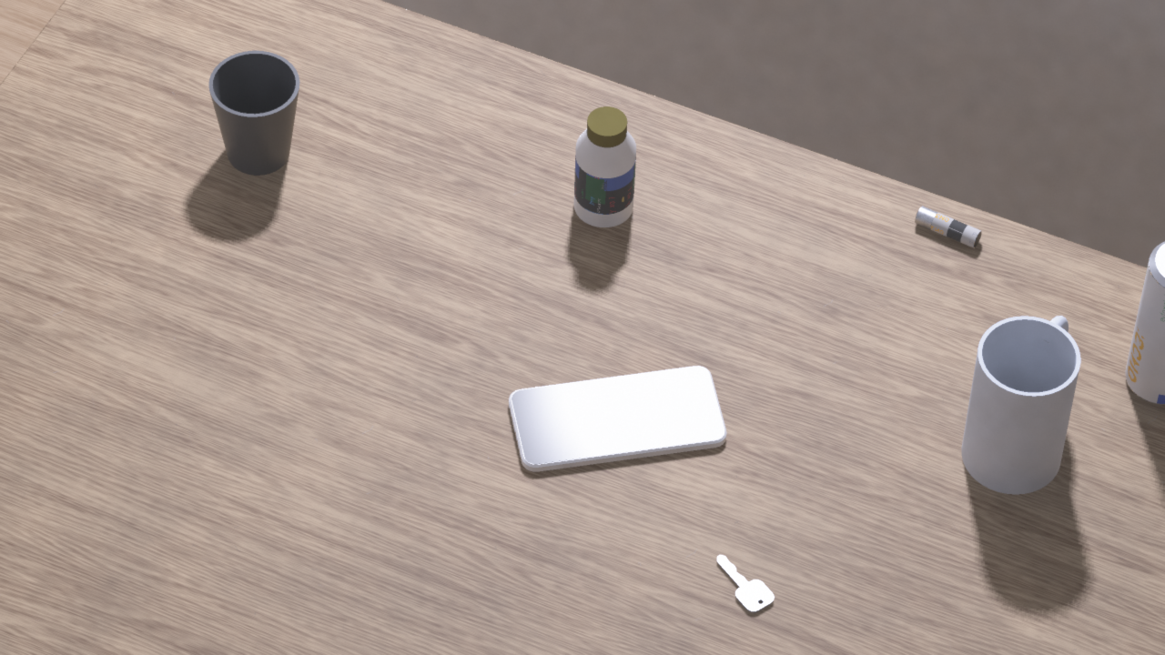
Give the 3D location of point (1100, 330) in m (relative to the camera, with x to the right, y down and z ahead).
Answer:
(0.387, 0.002, 2.840)

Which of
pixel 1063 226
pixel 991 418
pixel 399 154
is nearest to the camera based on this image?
pixel 991 418

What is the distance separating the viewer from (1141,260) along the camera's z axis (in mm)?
3415

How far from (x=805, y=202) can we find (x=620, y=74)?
65.3 centimetres

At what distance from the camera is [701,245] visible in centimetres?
288.5

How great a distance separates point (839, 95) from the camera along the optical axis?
342.9 centimetres

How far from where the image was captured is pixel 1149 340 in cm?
274.7

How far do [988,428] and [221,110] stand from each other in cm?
62.9

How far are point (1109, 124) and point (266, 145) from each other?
81.6 centimetres

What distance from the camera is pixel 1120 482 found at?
2750mm

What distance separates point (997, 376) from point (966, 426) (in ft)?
0.140

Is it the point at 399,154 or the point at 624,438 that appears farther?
the point at 399,154

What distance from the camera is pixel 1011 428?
8.804 ft

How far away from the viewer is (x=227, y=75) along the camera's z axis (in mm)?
2896

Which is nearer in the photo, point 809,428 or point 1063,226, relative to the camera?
point 809,428

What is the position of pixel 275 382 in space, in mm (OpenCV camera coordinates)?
(-225, 40, 2790)

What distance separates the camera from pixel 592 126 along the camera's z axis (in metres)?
2.831
